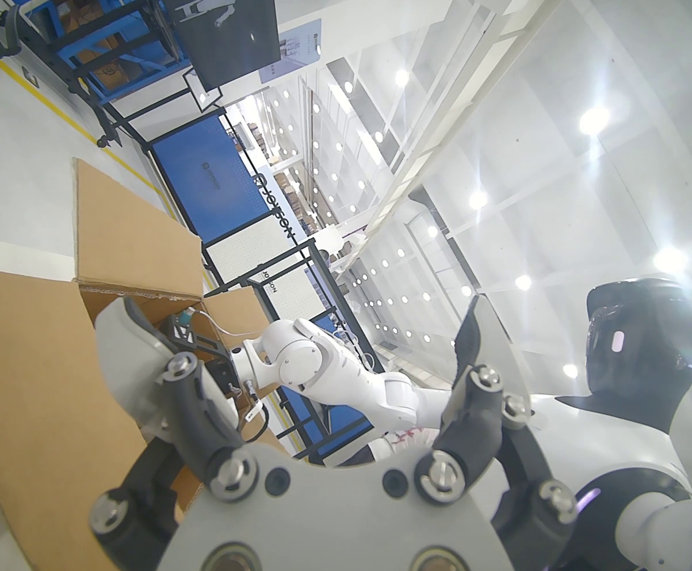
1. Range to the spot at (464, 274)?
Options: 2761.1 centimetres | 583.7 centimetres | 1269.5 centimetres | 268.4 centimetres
583.7 centimetres
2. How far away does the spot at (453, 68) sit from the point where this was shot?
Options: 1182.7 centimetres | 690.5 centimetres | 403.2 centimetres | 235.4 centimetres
403.2 centimetres
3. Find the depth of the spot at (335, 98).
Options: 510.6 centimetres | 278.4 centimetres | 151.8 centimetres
510.6 centimetres
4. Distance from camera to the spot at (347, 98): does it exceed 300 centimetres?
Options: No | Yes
Yes
